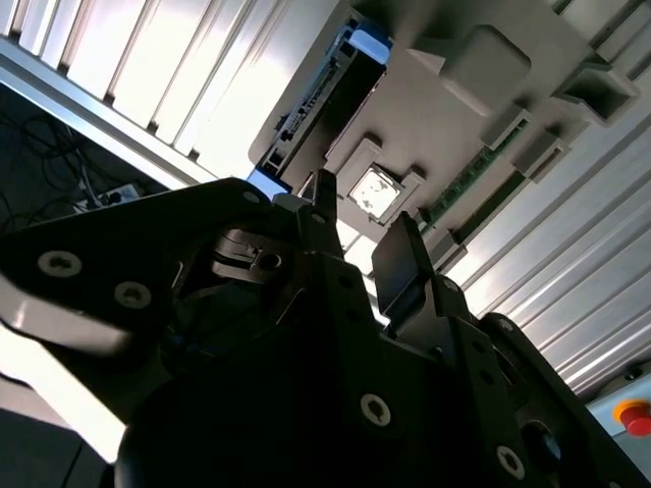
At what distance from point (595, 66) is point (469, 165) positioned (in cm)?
10.5

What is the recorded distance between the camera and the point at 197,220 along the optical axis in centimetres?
9.4

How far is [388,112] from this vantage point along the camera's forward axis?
0.313m

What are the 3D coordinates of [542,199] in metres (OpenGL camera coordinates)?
(0.189, 0.039, -0.350)

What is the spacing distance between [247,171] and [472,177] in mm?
187

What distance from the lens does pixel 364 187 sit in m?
0.338

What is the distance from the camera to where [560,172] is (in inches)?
13.31

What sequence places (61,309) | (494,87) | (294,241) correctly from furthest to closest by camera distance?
(494,87) > (294,241) > (61,309)

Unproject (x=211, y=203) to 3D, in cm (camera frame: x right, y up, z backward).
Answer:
(-2.9, 1.0, -10.1)

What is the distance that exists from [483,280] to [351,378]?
36.0 centimetres

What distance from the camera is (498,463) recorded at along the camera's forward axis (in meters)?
0.067

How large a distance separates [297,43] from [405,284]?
242 millimetres

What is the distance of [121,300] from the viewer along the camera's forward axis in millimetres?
68

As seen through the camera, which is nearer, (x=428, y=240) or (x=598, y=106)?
(x=598, y=106)

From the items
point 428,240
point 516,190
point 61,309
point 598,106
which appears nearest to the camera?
point 61,309

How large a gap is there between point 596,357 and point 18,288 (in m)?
0.516

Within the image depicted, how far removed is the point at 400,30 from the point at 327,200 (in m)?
0.212

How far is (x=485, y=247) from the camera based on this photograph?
37.5 cm

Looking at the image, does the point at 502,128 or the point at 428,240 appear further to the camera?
the point at 428,240

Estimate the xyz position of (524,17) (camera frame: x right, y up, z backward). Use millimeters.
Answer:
(140, 159, -280)

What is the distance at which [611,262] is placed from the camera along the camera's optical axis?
376 mm

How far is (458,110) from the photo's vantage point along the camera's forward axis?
31.1 centimetres

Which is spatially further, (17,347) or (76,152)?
(76,152)
